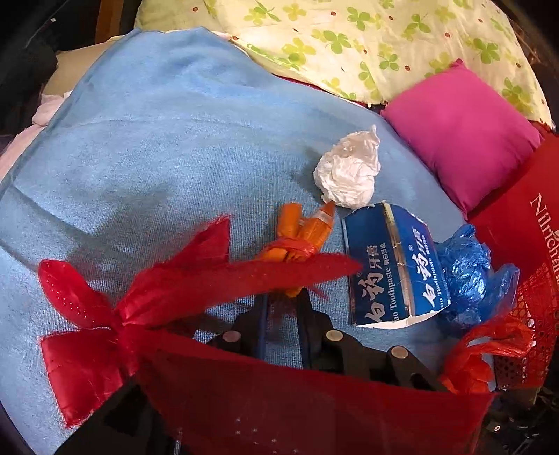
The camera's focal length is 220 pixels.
At what distance from the camera does the point at (277, 363) appear, in inches? Roughly is fine.
4

Checking: how far is the point at (277, 363) from the point at (246, 155), in inches? Roughly is fine.
6

From the camera's point of view, which is nearer: the point at (286, 57) or the point at (338, 160)?
point at (338, 160)

How much distance separates the camera from the point at (279, 168), in inches? Roughly is fine.
7

Could you estimate how far the point at (246, 155) is from the camera, in inches? Roughly is fine.
7

From the camera, how far is the point at (109, 329), in inches? Roughly is fine.
3

